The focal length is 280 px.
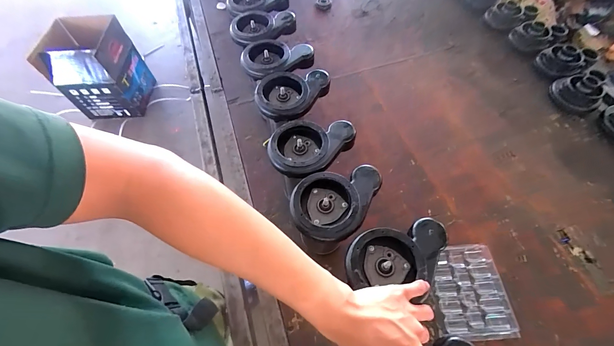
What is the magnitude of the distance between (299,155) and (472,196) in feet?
1.460

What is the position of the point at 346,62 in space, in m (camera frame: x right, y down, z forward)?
(0.126, -0.356, 0.901)

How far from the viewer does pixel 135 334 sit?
0.274 metres

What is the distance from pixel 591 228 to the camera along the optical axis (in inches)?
24.81

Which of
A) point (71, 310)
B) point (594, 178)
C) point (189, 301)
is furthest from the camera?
point (594, 178)

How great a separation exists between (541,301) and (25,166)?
782 mm

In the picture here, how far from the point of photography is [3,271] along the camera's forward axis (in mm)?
186

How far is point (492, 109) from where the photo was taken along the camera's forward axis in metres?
0.825

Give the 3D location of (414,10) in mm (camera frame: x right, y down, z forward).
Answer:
(416, -626, 1083)

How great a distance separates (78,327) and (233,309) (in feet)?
1.199

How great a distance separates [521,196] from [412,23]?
28.69 inches

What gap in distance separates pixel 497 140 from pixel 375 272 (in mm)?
584

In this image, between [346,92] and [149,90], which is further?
[149,90]

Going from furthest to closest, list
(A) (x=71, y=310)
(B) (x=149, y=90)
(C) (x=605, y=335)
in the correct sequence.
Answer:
(B) (x=149, y=90) > (C) (x=605, y=335) > (A) (x=71, y=310)

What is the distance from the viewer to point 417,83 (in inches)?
34.86

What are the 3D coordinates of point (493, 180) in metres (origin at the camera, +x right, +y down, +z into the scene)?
(0.465, 0.019, 0.699)

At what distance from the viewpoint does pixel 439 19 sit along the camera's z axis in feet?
3.471

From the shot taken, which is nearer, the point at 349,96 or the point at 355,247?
the point at 355,247

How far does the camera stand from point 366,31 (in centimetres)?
100.1

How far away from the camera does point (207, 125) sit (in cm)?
78.5

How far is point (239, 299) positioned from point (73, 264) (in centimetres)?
37.0

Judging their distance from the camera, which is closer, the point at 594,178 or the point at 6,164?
the point at 6,164

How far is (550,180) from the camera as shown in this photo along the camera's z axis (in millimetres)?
694
